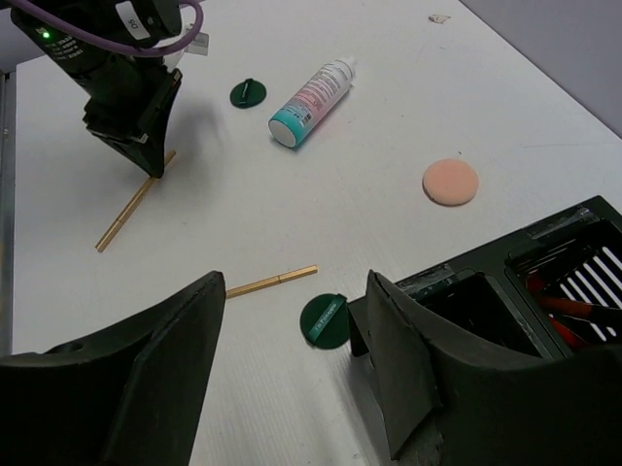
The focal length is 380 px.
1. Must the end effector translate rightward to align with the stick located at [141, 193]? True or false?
False
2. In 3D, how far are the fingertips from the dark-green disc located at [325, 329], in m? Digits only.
0.218
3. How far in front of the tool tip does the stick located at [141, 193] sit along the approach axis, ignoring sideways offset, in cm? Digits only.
25.5
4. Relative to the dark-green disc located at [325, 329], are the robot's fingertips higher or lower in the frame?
Higher
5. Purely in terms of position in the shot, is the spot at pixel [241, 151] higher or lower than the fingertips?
Higher
